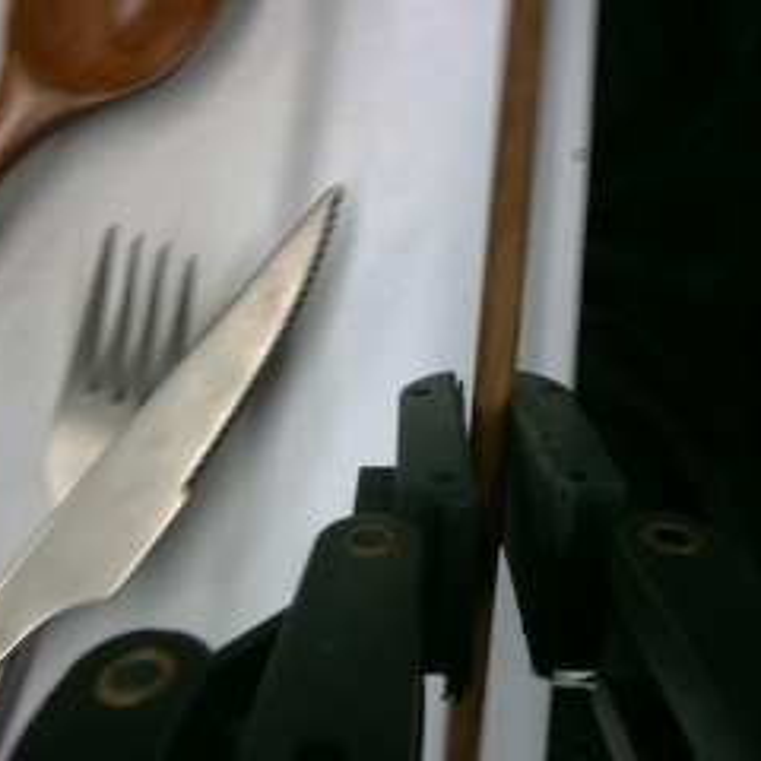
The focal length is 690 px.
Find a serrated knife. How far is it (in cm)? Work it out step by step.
Position in the image: (68, 572)
Opposite edges: (89, 469), (160, 528)
Size in pixels = √((160 − 89)² + (528 − 469)²) = 92 px
Real size ≈ 1.9 cm
Depth = focal length × real size ÷ size in pixels = 690 × 1.9 ÷ 92 = 14.2 cm
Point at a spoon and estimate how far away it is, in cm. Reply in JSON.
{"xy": [93, 49], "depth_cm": 14.5}
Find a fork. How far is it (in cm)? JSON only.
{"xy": [125, 356], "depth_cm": 15.3}
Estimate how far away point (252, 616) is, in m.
0.153
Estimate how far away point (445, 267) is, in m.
0.166
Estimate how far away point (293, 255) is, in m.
0.145
